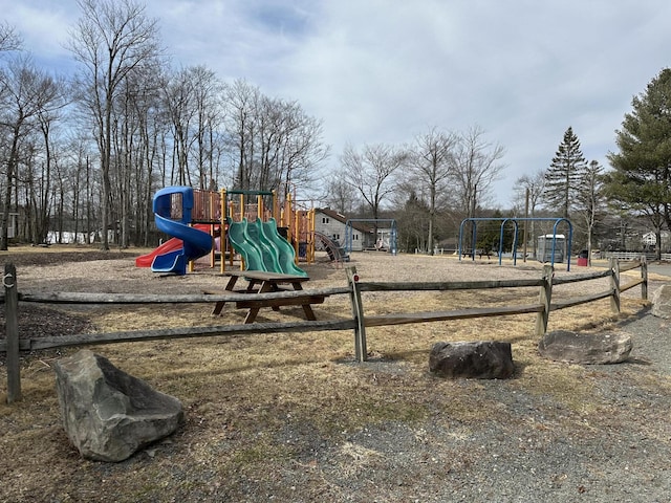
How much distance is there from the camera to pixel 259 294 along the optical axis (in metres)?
4.63

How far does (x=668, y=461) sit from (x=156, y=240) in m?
45.6

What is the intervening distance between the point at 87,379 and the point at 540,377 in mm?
3963

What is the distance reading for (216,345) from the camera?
5422mm

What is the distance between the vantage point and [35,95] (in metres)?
29.3

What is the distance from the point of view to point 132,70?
3209 centimetres

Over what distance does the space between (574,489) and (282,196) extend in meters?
46.1

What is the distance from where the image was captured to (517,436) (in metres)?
3.17

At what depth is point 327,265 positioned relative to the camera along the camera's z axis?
62.8 feet

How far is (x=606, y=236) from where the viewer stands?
5562 cm

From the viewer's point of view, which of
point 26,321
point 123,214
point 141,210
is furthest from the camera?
point 141,210

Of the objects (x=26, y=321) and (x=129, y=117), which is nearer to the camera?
(x=26, y=321)

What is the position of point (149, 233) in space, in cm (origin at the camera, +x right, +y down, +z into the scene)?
(-1840, -181, 4409)

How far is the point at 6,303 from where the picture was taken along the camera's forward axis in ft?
11.0

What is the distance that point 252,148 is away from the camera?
143 feet

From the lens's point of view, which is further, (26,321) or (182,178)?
(182,178)

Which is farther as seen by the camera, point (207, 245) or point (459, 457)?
point (207, 245)

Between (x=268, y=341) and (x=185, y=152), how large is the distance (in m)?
39.6

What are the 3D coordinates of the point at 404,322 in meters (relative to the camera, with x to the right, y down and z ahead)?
(0.77, 0.80, 5.03)

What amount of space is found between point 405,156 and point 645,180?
23157 mm

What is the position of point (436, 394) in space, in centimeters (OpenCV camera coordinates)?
(89, 126, 391)

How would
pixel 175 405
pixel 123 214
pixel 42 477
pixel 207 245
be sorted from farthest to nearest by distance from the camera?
pixel 123 214 > pixel 207 245 > pixel 175 405 > pixel 42 477

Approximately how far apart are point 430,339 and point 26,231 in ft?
173
